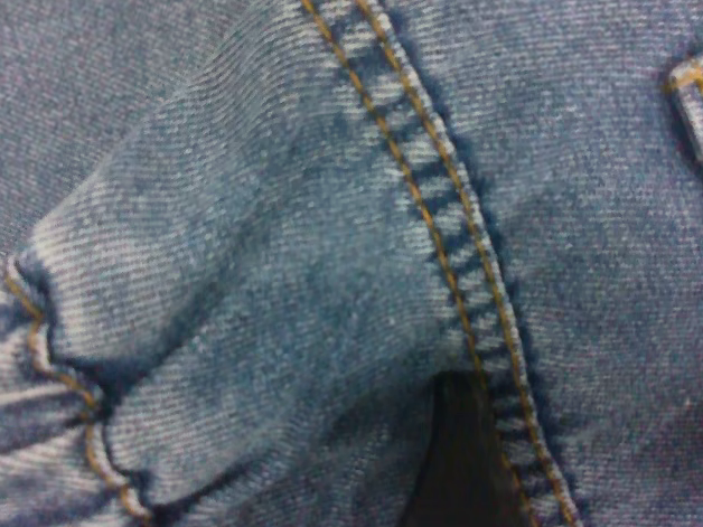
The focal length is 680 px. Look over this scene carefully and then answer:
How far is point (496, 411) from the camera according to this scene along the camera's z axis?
0.116m

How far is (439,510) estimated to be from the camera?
0.082 m

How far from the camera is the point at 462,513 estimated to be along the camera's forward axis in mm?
82

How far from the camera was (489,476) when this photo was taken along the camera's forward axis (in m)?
0.091

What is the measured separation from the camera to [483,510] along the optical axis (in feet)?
0.269

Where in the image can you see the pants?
[272,276]
